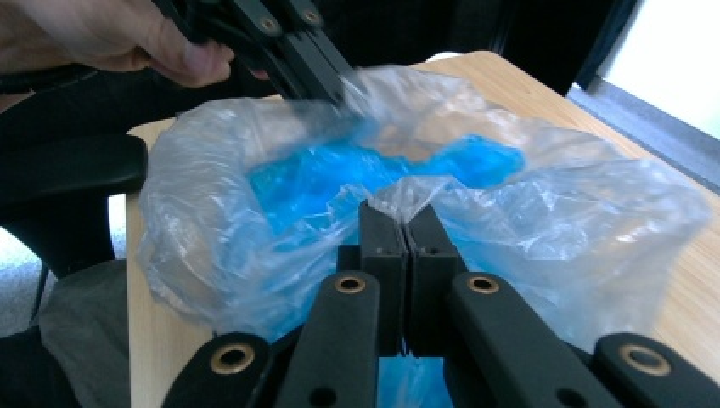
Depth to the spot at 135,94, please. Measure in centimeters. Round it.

102 centimeters

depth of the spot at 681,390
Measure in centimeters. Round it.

5 centimeters

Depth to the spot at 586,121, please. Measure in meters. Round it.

0.51 meters

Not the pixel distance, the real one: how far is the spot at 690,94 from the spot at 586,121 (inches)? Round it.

56 inches

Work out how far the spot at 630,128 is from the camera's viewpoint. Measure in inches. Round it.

63 inches

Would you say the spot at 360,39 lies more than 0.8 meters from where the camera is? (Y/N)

Y

